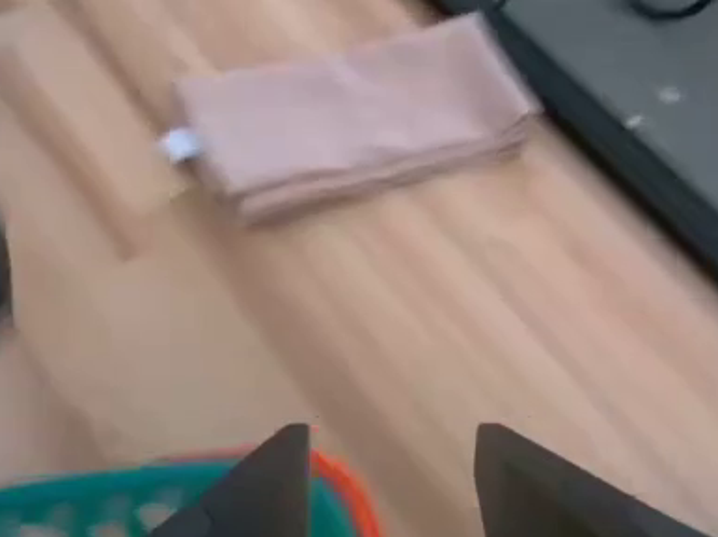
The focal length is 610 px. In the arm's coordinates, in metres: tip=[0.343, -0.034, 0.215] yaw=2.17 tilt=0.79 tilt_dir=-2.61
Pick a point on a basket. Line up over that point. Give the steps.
Basket: at (43, 528)
Going straight down, the gripper lands at: (347, 534)
Error right in the image ~ -0.140 m
Error up in the image ~ 0.007 m
Image right, in the arm's axes = (cos(yaw), sin(yaw)) = (cos(2.17), sin(2.17)) = (-0.564, 0.826)
Image up, in the arm's axes = (-sin(yaw), cos(yaw)) = (-0.826, -0.564)
Move = error right * image right + error up * image up = -0.140 * (-0.564, 0.826) + 0.007 * (-0.826, -0.564) = (0.073, -0.120) m
New position = tip + move = (0.343, -0.034) + (0.073, -0.120) = (0.416, -0.154) m
Distance to move = sqrt(0.073**2 + (-0.120)**2) = 0.140 m
Lined up before moving (within 0.02 m)? 0.140 >= 0.02, so no
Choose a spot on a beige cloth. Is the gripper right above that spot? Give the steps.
Beige cloth: at (338, 127)
Going straight down, the gripper lands at: (347, 534)
Error right in the image ~ 0.000 m
Error up in the image ~ 0.278 m
Image right, in the arm's axes = (cos(yaw), sin(yaw)) = (cos(2.17), sin(2.17)) = (-0.564, 0.826)
Image up, in the arm's axes = (-sin(yaw), cos(yaw)) = (-0.826, -0.564)
Move = error right * image right + error up * image up = 0.000 * (-0.564, 0.826) + 0.278 * (-0.826, -0.564) = (-0.230, -0.157) m
New position = tip + move = (0.343, -0.034) + (-0.230, -0.157) = (0.113, -0.191) m
Distance to move = sqrt((-0.230)**2 + (-0.157)**2) = 0.278 m
Lined up (within 0.02 m)? 0.278 >= 0.02, so no
